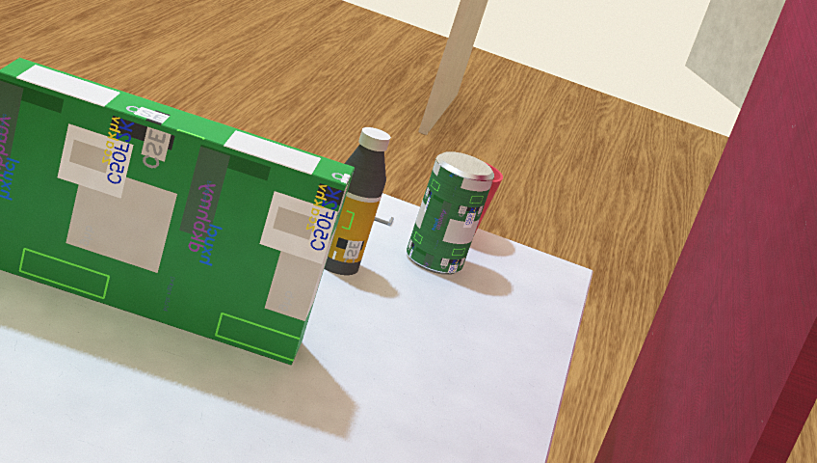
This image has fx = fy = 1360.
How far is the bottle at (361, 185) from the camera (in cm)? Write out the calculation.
Actual size ~ 15.7 cm
Edge pixels: (345, 274), (373, 128)
Size in pixels = sqrt((373 - 345)**2 + (274 - 128)**2) = 149 px
Depth = focal length * actual size / size in pixels = 1360 * 15.7 / 149 = 143.3 cm
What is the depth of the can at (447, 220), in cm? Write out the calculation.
Actual size ~ 13.2 cm
Edge pixels: (430, 271), (469, 156)
Size in pixels = sqrt((469 - 430)**2 + (271 - 156)**2) = 121 px
Depth = focal length * actual size / size in pixels = 1360 * 13.2 / 121 = 148.4 cm
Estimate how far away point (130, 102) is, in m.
1.170
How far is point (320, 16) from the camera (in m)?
5.692
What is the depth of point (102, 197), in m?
1.176
